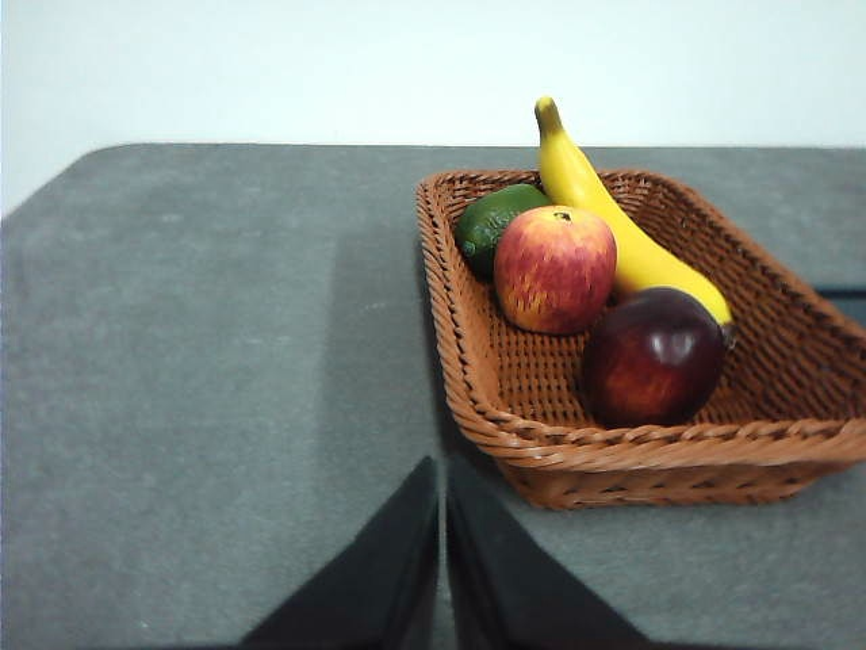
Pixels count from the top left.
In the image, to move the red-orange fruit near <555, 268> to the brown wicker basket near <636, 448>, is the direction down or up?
down
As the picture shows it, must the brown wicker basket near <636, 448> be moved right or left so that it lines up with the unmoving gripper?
left
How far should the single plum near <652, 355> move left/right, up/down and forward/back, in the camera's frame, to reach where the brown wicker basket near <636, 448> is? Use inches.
left: 0.9, down: 1.2 and back: 2.0
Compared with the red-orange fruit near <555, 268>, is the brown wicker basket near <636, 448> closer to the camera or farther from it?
closer
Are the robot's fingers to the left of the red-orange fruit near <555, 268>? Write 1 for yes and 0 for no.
1
